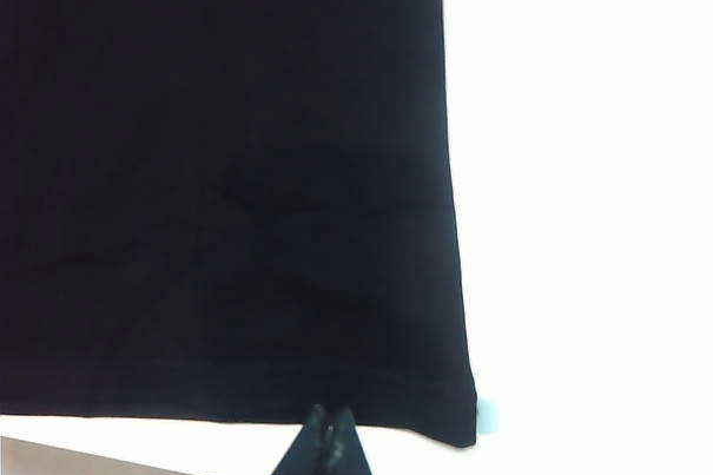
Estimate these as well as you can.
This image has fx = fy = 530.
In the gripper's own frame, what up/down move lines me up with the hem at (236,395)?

down: 0.096 metres

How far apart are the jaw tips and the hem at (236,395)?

approx. 0.142 metres

